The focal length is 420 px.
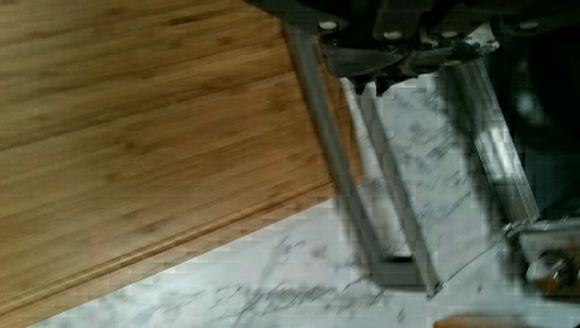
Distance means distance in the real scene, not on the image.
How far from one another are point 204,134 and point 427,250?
23.0 cm

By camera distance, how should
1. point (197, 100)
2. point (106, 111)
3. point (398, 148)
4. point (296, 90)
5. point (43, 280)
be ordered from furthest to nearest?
point (398, 148) > point (296, 90) > point (197, 100) > point (106, 111) > point (43, 280)

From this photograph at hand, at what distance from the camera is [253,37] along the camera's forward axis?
0.432 meters

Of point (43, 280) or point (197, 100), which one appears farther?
point (197, 100)

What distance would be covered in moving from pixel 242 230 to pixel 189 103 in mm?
130

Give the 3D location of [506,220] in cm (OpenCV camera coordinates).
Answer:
(23.7, 6.9, 47.7)

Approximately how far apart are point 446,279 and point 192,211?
0.286 metres

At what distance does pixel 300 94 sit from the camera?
43.5 centimetres

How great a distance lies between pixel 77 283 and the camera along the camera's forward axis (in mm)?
343

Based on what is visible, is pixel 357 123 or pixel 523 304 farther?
pixel 523 304

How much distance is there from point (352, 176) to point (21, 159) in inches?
11.40

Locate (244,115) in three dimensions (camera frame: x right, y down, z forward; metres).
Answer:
(-0.051, -0.043, 0.412)

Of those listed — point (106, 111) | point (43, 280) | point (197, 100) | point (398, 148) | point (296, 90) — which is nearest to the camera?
point (43, 280)

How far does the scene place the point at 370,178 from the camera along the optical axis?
461 mm

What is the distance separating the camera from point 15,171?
343 millimetres

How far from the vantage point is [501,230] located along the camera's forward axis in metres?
0.503

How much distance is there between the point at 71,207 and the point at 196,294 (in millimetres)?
129

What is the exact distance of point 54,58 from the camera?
0.369 metres

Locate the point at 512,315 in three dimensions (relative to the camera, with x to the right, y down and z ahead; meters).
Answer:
(0.248, 0.179, 0.486)

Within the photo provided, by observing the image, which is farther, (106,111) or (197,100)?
(197,100)

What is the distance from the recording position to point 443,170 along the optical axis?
494 mm

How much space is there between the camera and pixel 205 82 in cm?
40.7

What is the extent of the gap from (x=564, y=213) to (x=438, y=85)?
0.644ft
